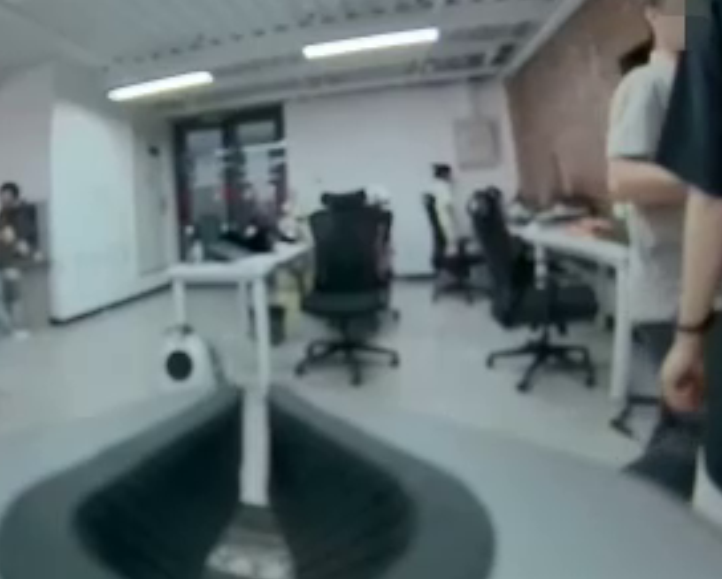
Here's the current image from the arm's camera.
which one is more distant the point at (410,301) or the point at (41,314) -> The point at (410,301).
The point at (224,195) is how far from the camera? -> 5.16 metres.
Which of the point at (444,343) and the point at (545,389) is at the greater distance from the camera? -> The point at (444,343).
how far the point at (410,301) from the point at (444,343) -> 1.42 metres.
